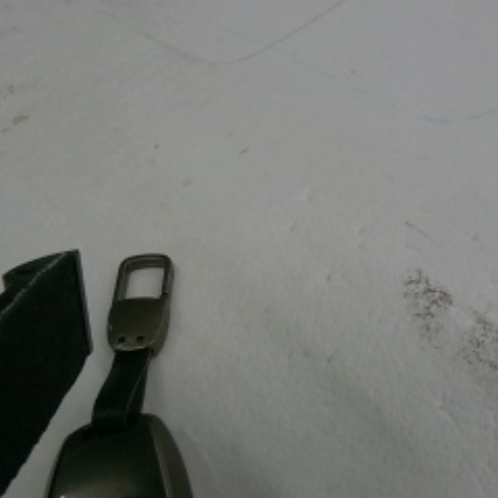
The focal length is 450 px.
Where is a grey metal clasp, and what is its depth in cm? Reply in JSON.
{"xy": [137, 320], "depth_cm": 15.8}
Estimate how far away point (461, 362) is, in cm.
15.1
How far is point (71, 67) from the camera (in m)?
0.271
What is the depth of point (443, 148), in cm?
21.4
